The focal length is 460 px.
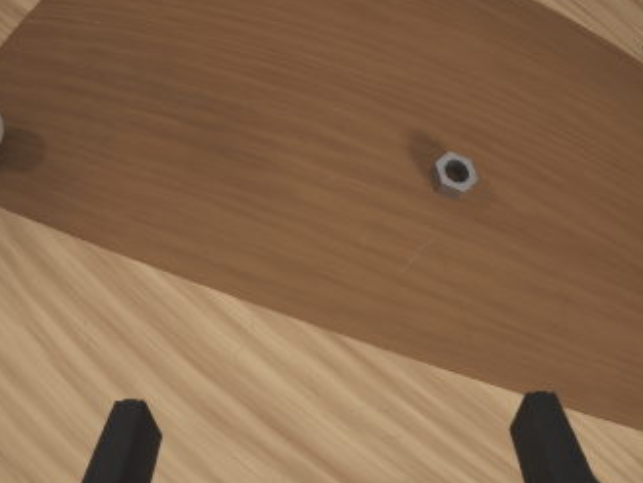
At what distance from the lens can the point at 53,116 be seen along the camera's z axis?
0.681 ft

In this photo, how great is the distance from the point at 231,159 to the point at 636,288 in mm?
225

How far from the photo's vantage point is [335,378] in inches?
7.06

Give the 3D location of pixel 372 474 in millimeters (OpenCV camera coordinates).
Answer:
(20, 92, 166)

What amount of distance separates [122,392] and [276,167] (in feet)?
0.391

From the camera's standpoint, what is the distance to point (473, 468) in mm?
171

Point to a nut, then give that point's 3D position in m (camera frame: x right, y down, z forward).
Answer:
(458, 169), at (0.067, -0.036, 0.218)

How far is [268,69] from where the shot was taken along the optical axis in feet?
0.761

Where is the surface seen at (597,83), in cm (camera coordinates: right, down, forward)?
(19.1, -11.6, 27.2)

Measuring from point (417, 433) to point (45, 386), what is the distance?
0.157 m

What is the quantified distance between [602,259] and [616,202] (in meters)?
0.043

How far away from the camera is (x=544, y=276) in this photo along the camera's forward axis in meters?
0.208

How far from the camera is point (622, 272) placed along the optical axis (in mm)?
216

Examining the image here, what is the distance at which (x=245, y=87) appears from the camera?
226mm

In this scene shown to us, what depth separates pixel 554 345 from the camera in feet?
0.641
